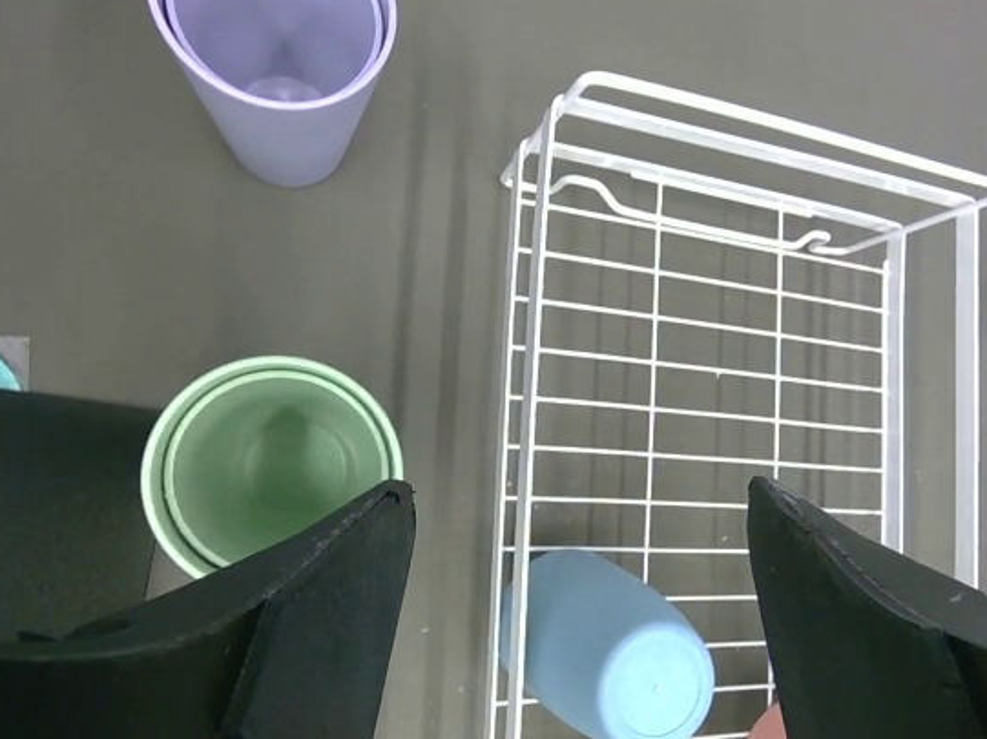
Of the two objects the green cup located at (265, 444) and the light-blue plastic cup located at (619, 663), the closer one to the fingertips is the light-blue plastic cup.
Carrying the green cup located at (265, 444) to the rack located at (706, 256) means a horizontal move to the right in the frame.
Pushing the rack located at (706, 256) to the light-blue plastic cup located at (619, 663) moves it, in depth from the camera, closer
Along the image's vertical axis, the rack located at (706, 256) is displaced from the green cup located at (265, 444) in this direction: up.
